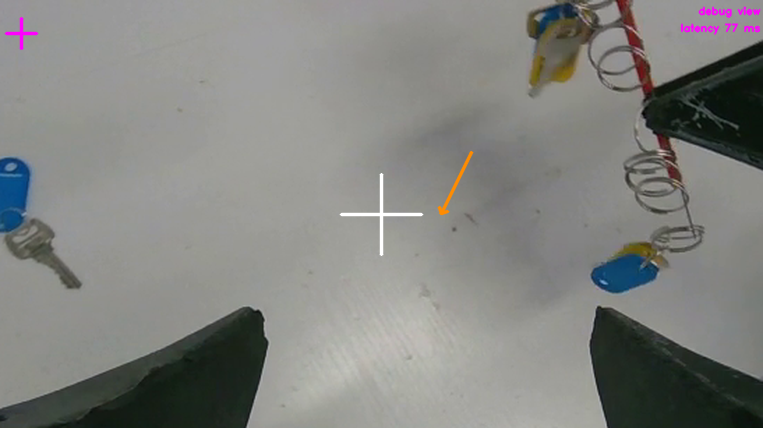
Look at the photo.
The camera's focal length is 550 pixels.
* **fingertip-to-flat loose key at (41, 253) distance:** 30.1 centimeters
